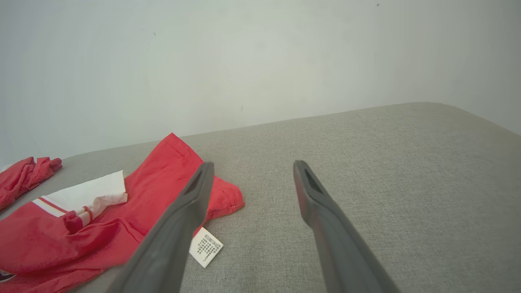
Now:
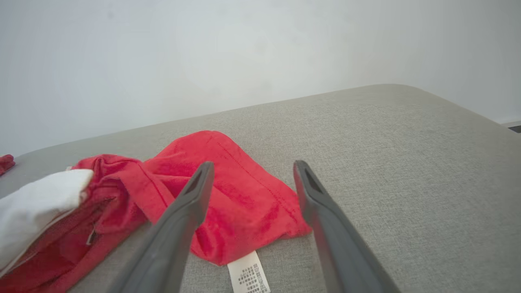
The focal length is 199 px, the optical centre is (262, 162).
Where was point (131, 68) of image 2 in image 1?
[170, 82]
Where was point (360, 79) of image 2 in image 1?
[393, 96]
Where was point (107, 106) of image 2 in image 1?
[145, 115]
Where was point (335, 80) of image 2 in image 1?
[367, 96]
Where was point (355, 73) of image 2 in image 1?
[388, 89]
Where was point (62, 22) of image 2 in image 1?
[110, 38]
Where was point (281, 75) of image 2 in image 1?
[312, 90]
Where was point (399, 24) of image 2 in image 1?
[436, 42]
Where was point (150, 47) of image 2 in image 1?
[189, 62]
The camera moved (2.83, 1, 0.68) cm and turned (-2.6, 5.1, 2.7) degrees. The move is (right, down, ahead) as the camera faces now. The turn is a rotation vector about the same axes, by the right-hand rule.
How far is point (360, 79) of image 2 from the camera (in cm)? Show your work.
Same point in image 1: (393, 96)
Lens distortion: small
With the camera's turn undone = (393, 96) rotated by (2.6, -5.1, -2.7) degrees = (368, 84)
Parallax in x = 368 − 360 = 8 px, too small to triangulate
Depth by eye ≈ 59.1 cm
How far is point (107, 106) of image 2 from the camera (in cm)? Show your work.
Same point in image 1: (145, 115)
Lens distortion: small
With the camera's turn undone = (145, 115) rotated by (2.6, -5.1, -2.7) degrees = (116, 109)
Parallax in x = 116 − 107 = 9 px, too small to triangulate
Depth by eye ≈ 61.1 cm
